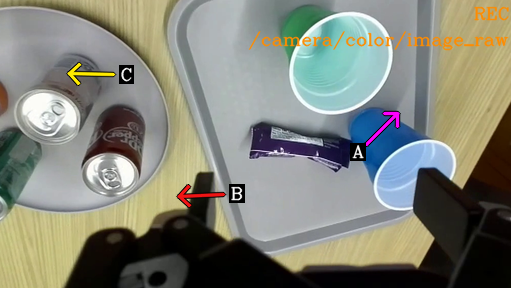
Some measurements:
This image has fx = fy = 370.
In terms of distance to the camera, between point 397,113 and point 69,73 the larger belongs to point 397,113.
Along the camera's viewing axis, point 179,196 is five hundred twenty-six millimetres out.
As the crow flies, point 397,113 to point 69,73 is four hundred two millimetres.
